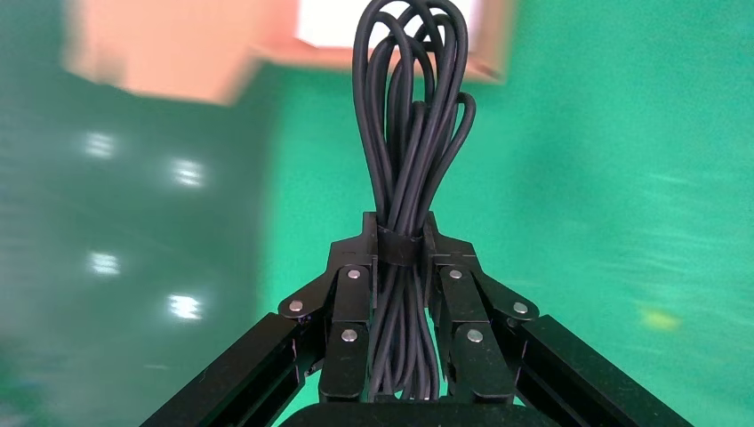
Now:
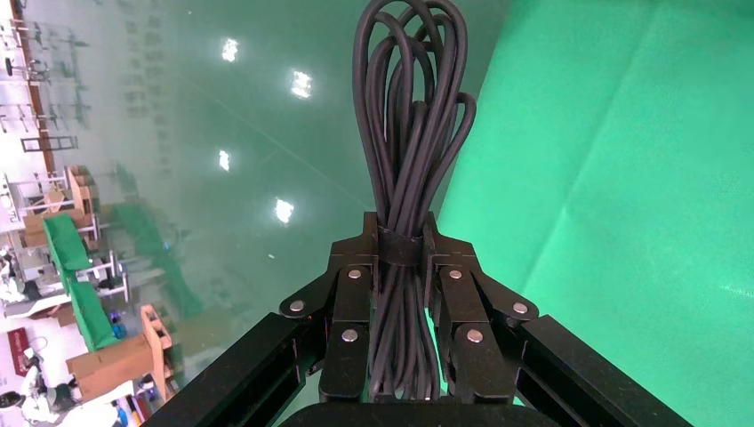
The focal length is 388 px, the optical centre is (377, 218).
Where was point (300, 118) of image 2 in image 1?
[94, 225]
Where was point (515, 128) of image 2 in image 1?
[284, 211]
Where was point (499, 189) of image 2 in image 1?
[285, 272]
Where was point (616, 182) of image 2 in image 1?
hidden
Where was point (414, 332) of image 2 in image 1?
moved
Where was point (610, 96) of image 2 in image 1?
[348, 173]
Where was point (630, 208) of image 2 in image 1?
hidden
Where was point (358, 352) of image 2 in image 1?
on the gripper
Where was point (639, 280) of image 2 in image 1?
hidden
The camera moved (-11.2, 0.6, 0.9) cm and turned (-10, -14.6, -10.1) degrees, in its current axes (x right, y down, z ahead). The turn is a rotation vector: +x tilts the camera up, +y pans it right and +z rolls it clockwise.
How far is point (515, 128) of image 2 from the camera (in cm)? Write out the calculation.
Same point in image 1: (284, 211)
Lens distortion: small
With the camera's turn undone = (284, 211) rotated by (10, 14.6, 10.1) degrees = (392, 136)
Shift in x = 392 - 515 = -123 px
Pixels from centre = 392 - 377 = 15 px
Depth = (focal length * move right - pixels from centre * move ahead) / shift = (388 * (-11.2) - 15 * 0.9) / (-123) = (-4345.6 - 13.5) / (-123) = -4359.1 / (-123) = 35.4 cm
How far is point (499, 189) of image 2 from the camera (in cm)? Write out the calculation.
Same point in image 1: (285, 272)
Lens distortion: small
With the camera's turn undone = (285, 272) rotated by (10, 14.6, 10.1) degrees = (384, 196)
Shift in x = 384 - 499 = -115 px
Pixels from centre = 384 - 377 = 7 px
Depth = (focal length * move right - pixels from centre * move ahead) / shift = (388 * (-11.2) - 7 * 0.9) / (-115) = (-4345.6 - 6.3) / (-115) = -4351.9 / (-115) = 37.8 cm
